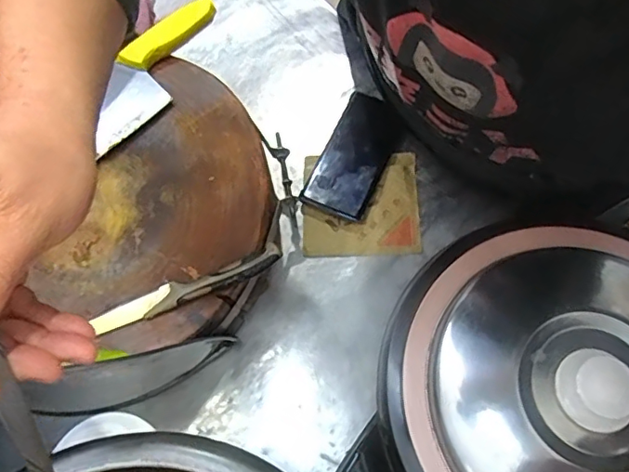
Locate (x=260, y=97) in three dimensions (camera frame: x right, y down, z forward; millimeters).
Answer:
(-67, -174, 686)

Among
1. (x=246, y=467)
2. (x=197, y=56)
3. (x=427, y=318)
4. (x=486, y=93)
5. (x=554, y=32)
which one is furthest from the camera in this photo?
(x=197, y=56)

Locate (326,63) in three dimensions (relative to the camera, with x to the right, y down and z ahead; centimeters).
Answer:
(1.6, -22.6, 71.3)

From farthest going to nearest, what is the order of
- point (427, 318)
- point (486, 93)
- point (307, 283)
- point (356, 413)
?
point (307, 283) → point (356, 413) → point (427, 318) → point (486, 93)

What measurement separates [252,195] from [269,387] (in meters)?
0.19

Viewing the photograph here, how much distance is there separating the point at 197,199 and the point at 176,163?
0.160ft

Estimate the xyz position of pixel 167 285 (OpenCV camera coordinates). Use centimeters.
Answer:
(-13.1, 4.5, 49.4)

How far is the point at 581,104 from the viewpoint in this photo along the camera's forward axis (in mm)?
302

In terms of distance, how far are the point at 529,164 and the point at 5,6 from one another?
0.36 m

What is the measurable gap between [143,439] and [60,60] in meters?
0.21

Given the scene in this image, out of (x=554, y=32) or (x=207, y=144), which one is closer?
(x=554, y=32)

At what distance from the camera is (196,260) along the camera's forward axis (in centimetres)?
50.5

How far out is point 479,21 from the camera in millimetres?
293

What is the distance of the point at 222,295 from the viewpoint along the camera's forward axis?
1.619ft

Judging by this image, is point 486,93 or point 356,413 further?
point 356,413

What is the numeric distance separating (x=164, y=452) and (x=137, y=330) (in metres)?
0.19

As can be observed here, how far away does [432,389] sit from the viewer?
1.401 feet

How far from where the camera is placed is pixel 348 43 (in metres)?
0.70

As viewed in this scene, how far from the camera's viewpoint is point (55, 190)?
24.7 cm

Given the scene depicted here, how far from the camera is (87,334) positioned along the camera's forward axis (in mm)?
279

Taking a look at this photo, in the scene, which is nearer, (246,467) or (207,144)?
(246,467)

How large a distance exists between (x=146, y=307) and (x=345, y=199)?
0.24 m

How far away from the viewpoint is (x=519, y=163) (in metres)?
0.42
